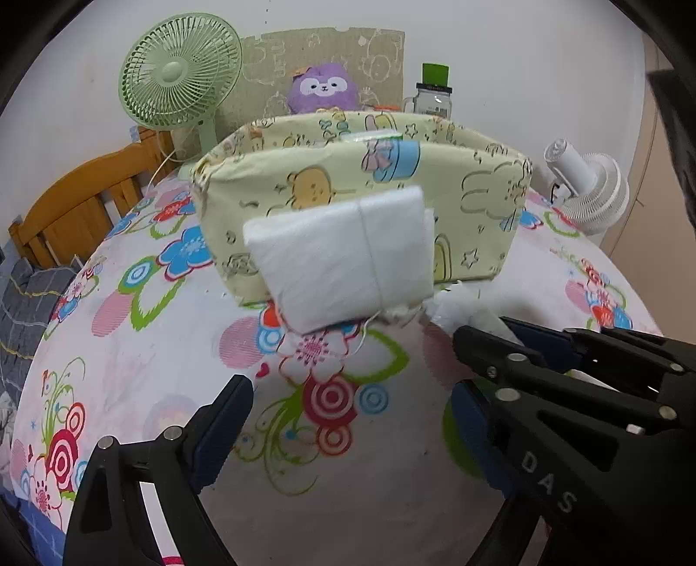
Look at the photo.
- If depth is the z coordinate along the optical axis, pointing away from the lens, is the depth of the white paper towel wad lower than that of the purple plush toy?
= yes
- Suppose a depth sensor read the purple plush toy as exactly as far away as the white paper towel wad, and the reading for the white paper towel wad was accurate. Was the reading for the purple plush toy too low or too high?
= too low
